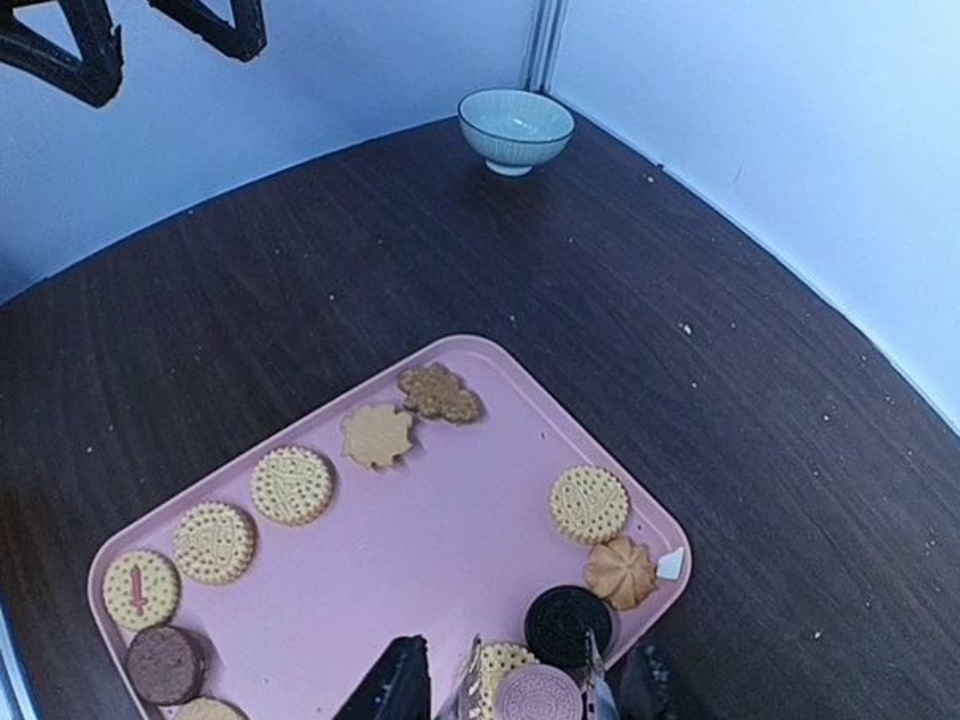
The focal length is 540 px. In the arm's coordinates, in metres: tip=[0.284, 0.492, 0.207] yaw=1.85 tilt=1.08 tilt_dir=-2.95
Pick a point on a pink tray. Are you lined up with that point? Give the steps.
Pink tray: pixel (439, 547)
Going straight down, the gripper lands at: (467, 706)
Gap right in the image ≈ -0.019 m
Gap up in the image ≈ 0.088 m
Image right, in the arm's axes = (cos(yaw), sin(yaw)) = (cos(1.85), sin(1.85)) = (-0.276, 0.961)
Image up, in the arm's axes = (-sin(yaw), cos(yaw)) = (-0.961, -0.276)
Move = gap right · image right + gap up · image up = -0.019 · (-0.276, 0.961) + 0.088 · (-0.961, -0.276) = (-0.079, -0.043) m
Target = tip + move = (0.284, 0.492) + (-0.079, -0.043) = (0.205, 0.449) m
Length of the move = √((-0.079)² + (-0.043)²) = 0.090 m
Lined up (within 0.02 m)? 0.090 ≥ 0.02, so no
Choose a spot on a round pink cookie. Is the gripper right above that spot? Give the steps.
Round pink cookie: pixel (538, 703)
Going straight down, the gripper lands at: (467, 706)
Gap right in the image ≈ 0.034 m
Gap up in the image ≈ 0.002 m
Image right, in the arm's axes = (cos(yaw), sin(yaw)) = (cos(1.85), sin(1.85)) = (-0.276, 0.961)
Image up, in the arm's axes = (-sin(yaw), cos(yaw)) = (-0.961, -0.276)
Move = gap right · image right + gap up · image up = 0.034 · (-0.276, 0.961) + 0.002 · (-0.961, -0.276) = (-0.011, 0.032) m
Target = tip + move = (0.284, 0.492) + (-0.011, 0.032) = (0.273, 0.524) m
Length of the move = √((-0.011)² + 0.032²) = 0.034 m
Lined up (within 0.02 m)? 0.034 ≥ 0.02, so no
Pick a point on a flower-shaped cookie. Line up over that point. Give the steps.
Flower-shaped cookie: pixel (436, 393)
Going straight down, the gripper lands at: (467, 706)
Gap right in the image ≈ -0.027 m
Gap up in the image ≈ 0.182 m
Image right, in the arm's axes = (cos(yaw), sin(yaw)) = (cos(1.85), sin(1.85)) = (-0.276, 0.961)
Image up, in the arm's axes = (-sin(yaw), cos(yaw)) = (-0.961, -0.276)
Move = gap right · image right + gap up · image up = -0.027 · (-0.276, 0.961) + 0.182 · (-0.961, -0.276) = (-0.167, -0.076) m
Target = tip + move = (0.284, 0.492) + (-0.167, -0.076) = (0.117, 0.416) m
Length of the move = √((-0.167)² + (-0.076)²) = 0.183 m
Lined up already (within 0.02 m)? 0.183 ≥ 0.02, so no
